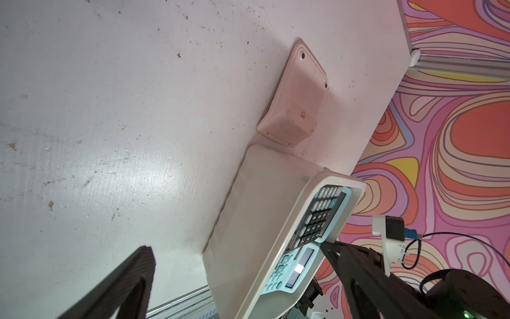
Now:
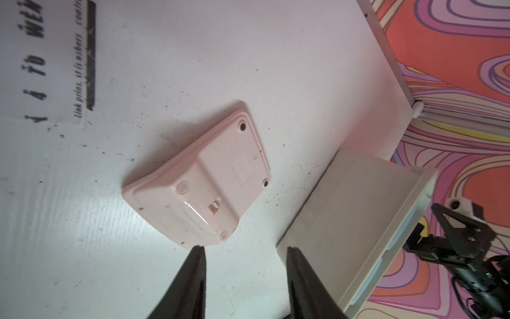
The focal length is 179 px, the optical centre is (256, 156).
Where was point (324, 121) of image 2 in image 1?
[338, 38]
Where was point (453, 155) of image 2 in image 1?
[445, 99]
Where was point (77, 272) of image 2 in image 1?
[140, 126]
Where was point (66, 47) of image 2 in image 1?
out of view
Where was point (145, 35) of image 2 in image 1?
out of view
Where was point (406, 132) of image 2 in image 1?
[402, 83]
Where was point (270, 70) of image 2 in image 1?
out of view
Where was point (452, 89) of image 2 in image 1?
[449, 27]
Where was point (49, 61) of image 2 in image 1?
out of view
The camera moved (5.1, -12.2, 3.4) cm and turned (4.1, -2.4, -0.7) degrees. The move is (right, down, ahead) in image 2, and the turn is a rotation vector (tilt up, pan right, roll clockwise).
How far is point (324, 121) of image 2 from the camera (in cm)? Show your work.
Same point in image 1: (338, 38)
Lens distortion: small, but non-square pixels can throw off triangulation
Depth ≈ 30.2 cm
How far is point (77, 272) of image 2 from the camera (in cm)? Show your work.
Same point in image 1: (140, 126)
Lens distortion: small, but non-square pixels can throw off triangulation
Depth ≈ 16.9 cm
